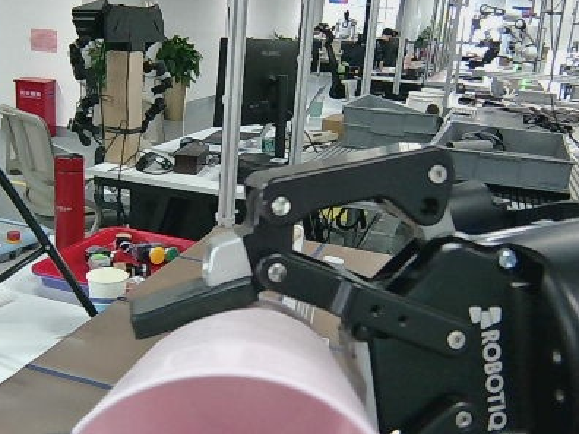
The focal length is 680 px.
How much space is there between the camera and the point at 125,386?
14.4cm

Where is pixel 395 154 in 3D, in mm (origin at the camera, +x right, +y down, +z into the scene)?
(32, -19, 210)

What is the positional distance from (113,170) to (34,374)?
1467 mm

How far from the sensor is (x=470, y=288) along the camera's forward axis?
21.6 centimetres

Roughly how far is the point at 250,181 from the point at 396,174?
0.04 m

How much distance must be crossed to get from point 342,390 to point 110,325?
35.75 inches

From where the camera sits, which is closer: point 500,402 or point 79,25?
point 500,402

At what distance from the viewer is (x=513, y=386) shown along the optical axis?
0.725ft

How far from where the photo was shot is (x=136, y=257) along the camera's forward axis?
55.97 inches

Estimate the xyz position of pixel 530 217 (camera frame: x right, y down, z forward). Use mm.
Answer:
(89, 0, 259)

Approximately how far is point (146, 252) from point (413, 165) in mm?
1286

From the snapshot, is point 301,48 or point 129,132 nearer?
point 301,48

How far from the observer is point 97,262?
1367 mm

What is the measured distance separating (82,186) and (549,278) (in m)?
1.35

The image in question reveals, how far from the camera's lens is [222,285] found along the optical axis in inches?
7.81

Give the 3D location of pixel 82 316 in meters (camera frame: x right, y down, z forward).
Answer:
(-0.371, 0.179, 1.196)

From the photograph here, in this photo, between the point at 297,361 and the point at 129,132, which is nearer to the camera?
the point at 297,361

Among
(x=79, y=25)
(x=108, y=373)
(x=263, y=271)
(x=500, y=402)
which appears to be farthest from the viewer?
(x=79, y=25)

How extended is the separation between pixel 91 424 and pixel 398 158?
117 millimetres

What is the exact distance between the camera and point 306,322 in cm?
22.2

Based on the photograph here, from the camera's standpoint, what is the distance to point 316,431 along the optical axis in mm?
175

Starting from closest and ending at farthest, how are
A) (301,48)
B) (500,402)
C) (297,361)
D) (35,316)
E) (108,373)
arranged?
(297,361), (500,402), (108,373), (35,316), (301,48)

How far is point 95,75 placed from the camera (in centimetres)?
219.8
